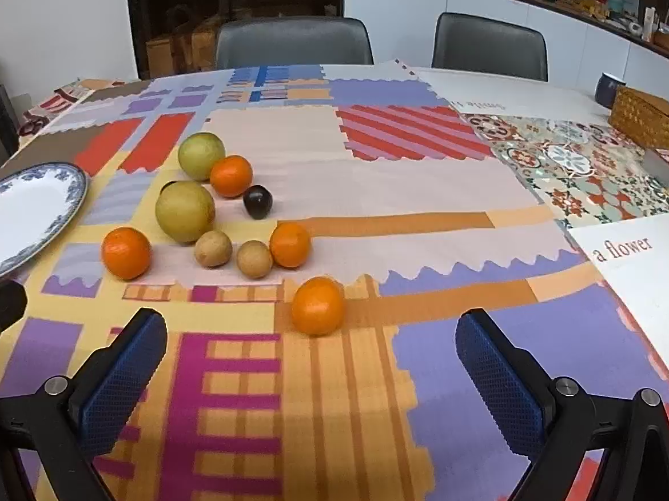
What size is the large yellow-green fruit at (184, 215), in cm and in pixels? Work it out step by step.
True size ≈ 5.1 cm
Edge pixels: (184, 180), (184, 245)
Size in the image = 245 - 180 = 65 px
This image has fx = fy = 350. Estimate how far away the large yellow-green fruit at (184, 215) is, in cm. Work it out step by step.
Depth = focal length · true size / size in the image = 350 · 5.1 / 65 = 27.5 cm
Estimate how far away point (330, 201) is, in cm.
32.7
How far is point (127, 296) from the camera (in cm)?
23.2
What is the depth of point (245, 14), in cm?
127.1
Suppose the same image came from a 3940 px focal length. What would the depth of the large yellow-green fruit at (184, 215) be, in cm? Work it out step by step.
Depth = focal length · true size / size in the image = 3940 · 5.1 / 65 = 309.1 cm
